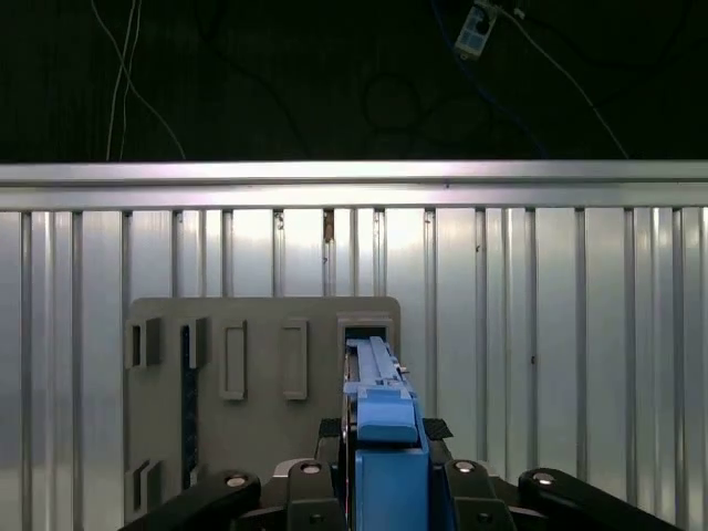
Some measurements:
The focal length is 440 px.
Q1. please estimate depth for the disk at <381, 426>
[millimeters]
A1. The disk at <381, 426> sits about 126 millimeters away.

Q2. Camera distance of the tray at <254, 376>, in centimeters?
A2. I'd estimate 33.5 centimeters.

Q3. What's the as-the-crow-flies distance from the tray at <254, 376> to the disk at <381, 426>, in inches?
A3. I get 8.9 inches.

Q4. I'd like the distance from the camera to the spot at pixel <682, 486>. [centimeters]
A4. Around 34.3 centimeters.

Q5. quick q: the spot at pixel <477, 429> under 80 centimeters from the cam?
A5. Yes.

